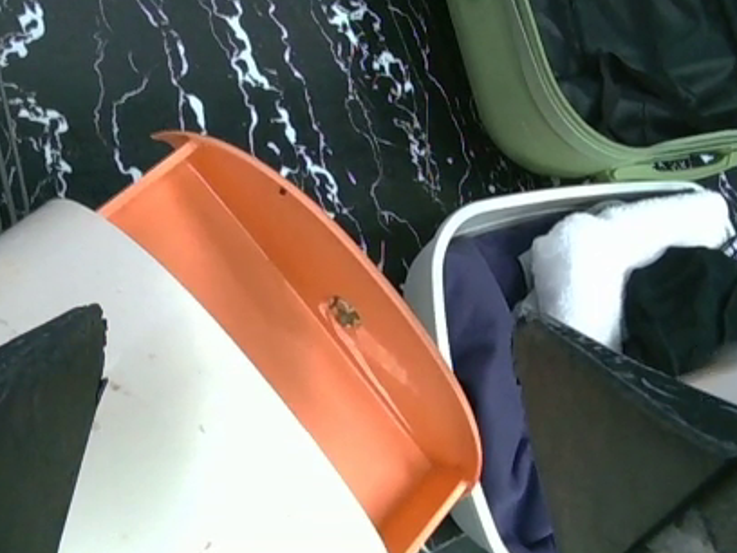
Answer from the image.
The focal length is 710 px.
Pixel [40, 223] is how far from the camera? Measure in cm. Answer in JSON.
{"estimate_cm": 25.0}

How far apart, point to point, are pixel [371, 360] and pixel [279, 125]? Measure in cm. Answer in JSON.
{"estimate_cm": 28.0}

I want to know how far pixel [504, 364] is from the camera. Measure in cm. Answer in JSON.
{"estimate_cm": 49.7}

